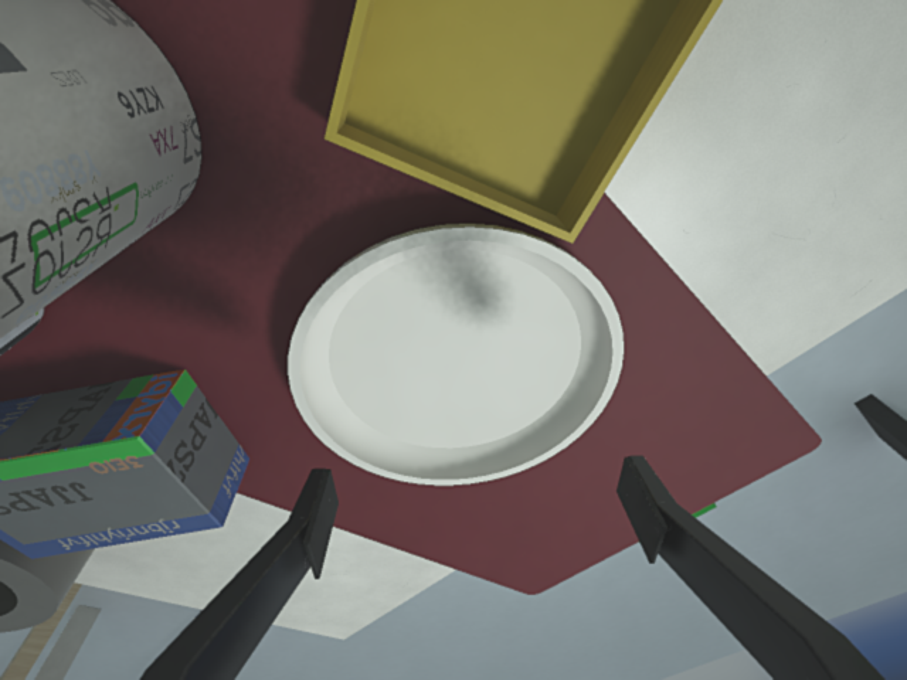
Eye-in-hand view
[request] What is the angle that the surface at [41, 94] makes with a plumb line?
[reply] 0°.
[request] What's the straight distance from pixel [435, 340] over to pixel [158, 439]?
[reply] 13 cm.
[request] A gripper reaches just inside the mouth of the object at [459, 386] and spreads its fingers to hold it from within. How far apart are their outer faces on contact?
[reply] 14 cm.
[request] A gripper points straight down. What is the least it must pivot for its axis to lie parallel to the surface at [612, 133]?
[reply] 1°.
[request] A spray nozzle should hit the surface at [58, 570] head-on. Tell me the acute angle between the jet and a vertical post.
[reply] 90°.
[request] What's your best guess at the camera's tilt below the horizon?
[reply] 54°.
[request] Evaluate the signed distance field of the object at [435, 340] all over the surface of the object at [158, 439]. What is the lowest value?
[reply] 5 cm.
